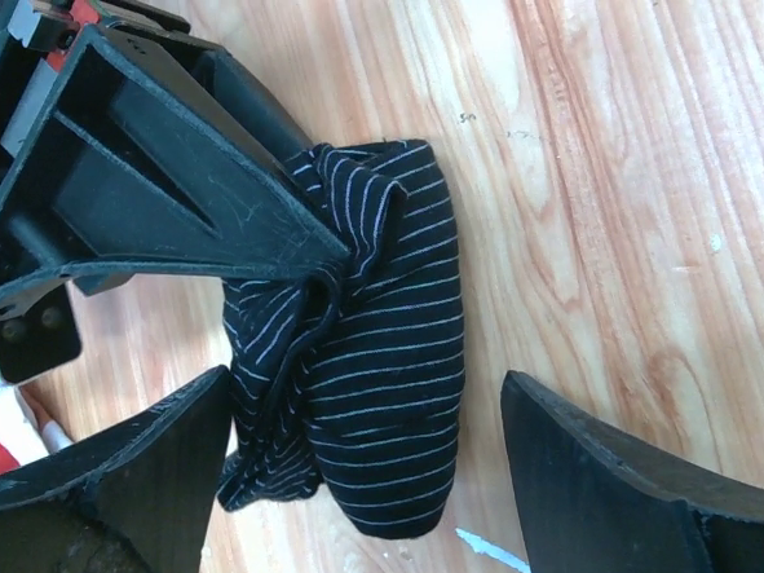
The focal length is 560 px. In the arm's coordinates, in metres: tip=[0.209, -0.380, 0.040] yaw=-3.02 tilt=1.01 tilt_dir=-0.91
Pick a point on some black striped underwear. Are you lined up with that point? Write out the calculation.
Black striped underwear: at (384, 325)
Going straight down, the gripper lands at: (368, 381)
Error right in the picture ≈ 0.006 m
Error up in the picture ≈ 0.016 m
Picture right, in the arm's axes = (cos(yaw), sin(yaw)) = (cos(-3.02), sin(-3.02)) = (-0.993, -0.121)
Picture up, in the arm's axes = (-sin(yaw), cos(yaw)) = (0.121, -0.993)
Move = error right × picture right + error up × picture up = 0.006 × (-0.993, -0.121) + 0.016 × (0.121, -0.993) = (-0.004, -0.017) m
New position = tip + move = (0.209, -0.380) + (-0.004, -0.017) = (0.205, -0.397) m
Distance to move = √((-0.004)² + (-0.017)²) = 0.017 m
Lined up (within 0.02 m)? 0.017 < 0.02, so yes
